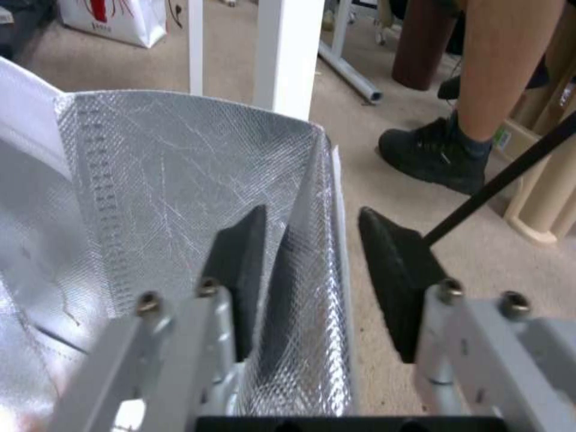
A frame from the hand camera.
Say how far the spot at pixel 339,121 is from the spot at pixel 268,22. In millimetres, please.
763
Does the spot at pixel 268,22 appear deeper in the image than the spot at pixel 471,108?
no
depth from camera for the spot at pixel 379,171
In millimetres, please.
743
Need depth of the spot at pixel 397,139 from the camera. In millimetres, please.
795
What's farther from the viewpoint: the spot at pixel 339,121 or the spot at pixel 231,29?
spot at pixel 231,29
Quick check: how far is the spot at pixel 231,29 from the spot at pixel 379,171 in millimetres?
1027
